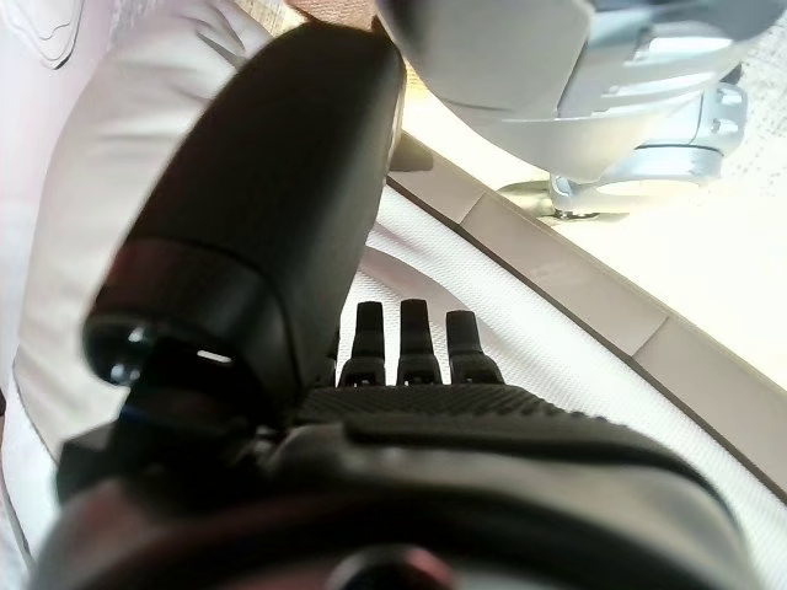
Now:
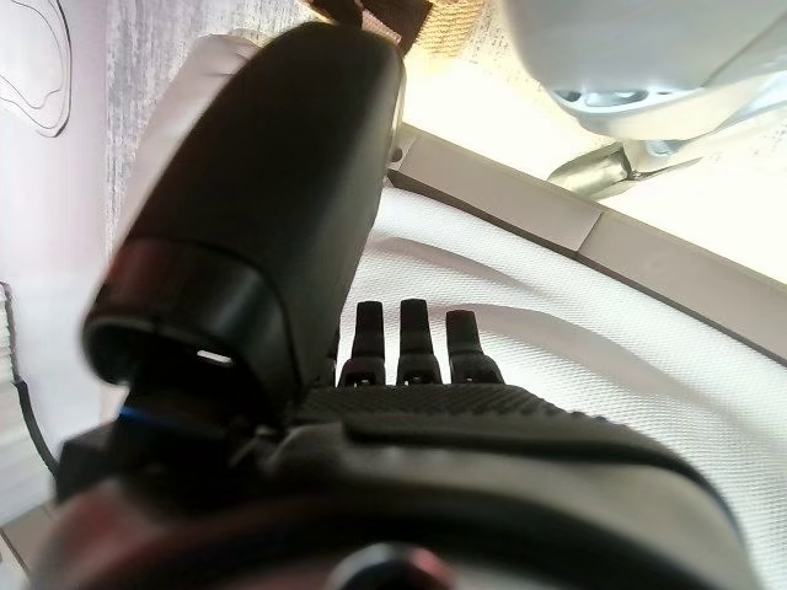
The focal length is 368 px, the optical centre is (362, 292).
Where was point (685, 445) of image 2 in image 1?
hidden
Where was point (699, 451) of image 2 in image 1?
hidden
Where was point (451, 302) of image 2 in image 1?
hidden
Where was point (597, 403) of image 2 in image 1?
hidden
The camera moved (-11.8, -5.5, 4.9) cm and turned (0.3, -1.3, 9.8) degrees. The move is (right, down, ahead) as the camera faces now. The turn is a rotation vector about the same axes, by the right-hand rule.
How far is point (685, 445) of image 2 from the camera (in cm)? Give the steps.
In image 1: hidden, so can't triangulate
Depth by eye ≈ 24.2 cm
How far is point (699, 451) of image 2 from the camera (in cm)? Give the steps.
In image 1: hidden, so can't triangulate
Depth by eye ≈ 24.0 cm
